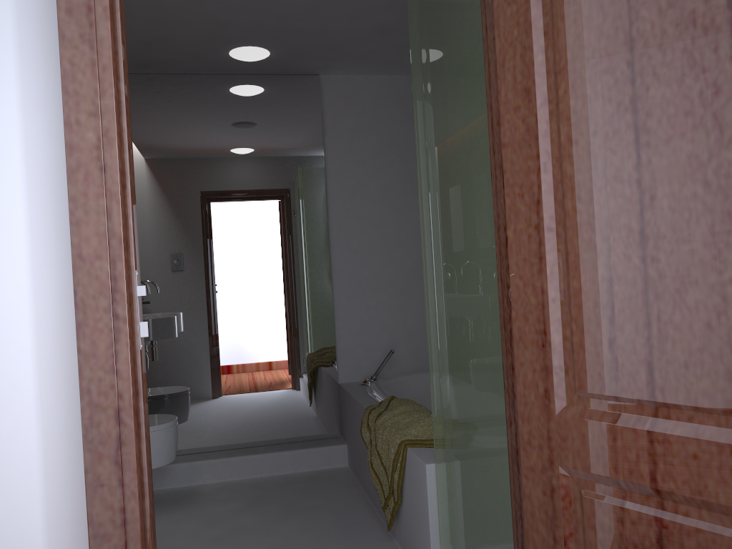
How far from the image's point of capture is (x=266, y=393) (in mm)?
3730

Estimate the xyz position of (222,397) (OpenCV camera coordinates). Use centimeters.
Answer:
(-83, 71, 368)

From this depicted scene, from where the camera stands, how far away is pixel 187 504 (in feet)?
10.4

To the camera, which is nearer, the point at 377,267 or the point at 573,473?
the point at 573,473

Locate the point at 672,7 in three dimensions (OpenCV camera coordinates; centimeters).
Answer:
(45, -39, 92)

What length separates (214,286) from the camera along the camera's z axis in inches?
145

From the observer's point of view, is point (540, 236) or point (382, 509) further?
point (382, 509)

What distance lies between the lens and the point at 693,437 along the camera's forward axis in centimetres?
92

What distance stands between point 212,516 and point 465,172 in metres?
2.13

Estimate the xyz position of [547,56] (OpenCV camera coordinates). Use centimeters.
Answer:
(32, -38, 110)

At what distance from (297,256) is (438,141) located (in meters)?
1.94

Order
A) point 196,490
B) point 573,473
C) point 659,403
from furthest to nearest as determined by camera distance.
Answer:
point 196,490 > point 573,473 > point 659,403

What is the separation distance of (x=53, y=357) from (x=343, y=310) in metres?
2.82

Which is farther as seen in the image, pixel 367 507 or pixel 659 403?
pixel 367 507

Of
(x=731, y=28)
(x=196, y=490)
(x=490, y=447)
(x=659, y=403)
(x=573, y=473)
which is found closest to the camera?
(x=731, y=28)

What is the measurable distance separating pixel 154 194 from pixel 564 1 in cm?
298

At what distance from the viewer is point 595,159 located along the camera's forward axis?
1.03 metres

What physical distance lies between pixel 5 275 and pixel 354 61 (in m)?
2.90

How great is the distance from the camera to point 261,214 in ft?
12.3

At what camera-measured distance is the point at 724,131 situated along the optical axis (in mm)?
872

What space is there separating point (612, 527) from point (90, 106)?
1097 millimetres

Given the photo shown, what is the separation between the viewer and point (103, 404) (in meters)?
1.03

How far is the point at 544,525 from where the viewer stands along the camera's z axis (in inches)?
45.0
